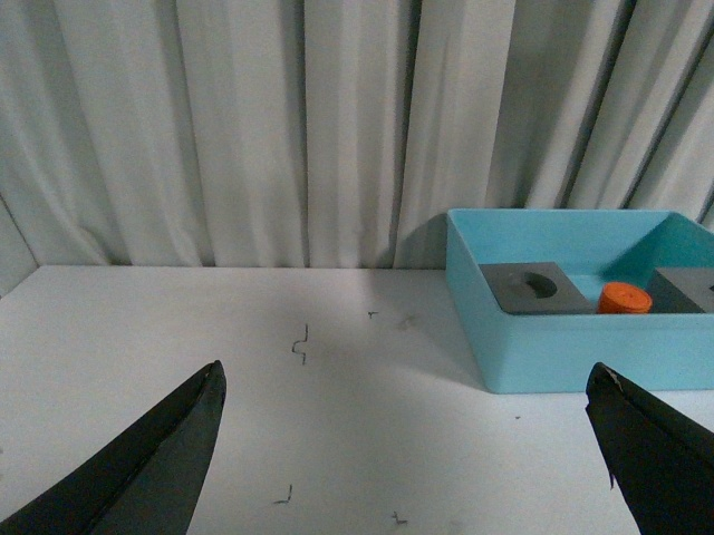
distance from camera to the surface at 1,177:
56.4cm
nearest pick (the surface at 491,235, the surface at 152,465):
The surface at 152,465
the surface at 329,89 distance to camera:
48.9cm
